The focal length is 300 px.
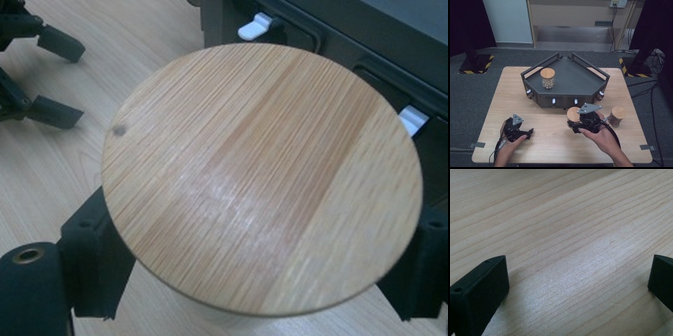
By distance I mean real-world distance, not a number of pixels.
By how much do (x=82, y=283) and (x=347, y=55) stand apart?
6.41 inches

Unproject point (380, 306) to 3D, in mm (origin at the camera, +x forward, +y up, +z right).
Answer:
(200, -90, 102)

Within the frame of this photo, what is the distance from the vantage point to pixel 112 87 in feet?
0.976

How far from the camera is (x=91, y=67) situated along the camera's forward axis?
31.2 centimetres

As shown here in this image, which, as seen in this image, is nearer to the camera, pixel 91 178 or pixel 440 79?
pixel 440 79

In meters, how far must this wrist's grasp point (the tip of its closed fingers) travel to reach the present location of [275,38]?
0.121

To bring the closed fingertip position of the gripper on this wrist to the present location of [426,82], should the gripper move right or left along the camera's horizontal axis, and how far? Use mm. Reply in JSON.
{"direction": "right", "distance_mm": 87}

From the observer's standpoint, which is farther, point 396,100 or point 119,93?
point 119,93

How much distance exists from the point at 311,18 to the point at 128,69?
8.14 inches

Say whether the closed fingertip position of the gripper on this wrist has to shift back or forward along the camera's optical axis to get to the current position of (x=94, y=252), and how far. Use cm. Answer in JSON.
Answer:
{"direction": "back", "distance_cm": 4.8}

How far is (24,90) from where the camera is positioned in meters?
0.293

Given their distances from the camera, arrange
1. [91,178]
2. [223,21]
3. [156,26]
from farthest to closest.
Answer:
[156,26] > [91,178] > [223,21]

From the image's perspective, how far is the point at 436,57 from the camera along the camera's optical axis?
134mm

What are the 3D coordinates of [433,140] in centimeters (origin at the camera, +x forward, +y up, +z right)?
(15.1, 1.3, 10.3)

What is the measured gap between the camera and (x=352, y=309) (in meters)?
0.198

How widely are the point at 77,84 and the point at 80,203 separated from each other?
0.439ft

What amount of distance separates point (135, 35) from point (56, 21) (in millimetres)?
100

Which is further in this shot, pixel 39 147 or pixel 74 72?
pixel 74 72

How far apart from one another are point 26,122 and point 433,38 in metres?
0.305

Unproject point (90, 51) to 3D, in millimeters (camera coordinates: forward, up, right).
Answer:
(326, 127, -145)

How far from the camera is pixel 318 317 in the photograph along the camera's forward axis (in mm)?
195

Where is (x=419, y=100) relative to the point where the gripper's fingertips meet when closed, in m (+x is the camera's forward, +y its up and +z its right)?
(0.032, 0.041, 0.086)

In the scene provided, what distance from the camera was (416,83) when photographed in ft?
0.474

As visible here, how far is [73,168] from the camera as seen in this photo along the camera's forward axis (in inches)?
9.77

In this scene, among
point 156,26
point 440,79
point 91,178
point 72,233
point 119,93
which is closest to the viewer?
point 72,233

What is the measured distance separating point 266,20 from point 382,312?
0.657ft

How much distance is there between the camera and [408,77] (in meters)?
0.146
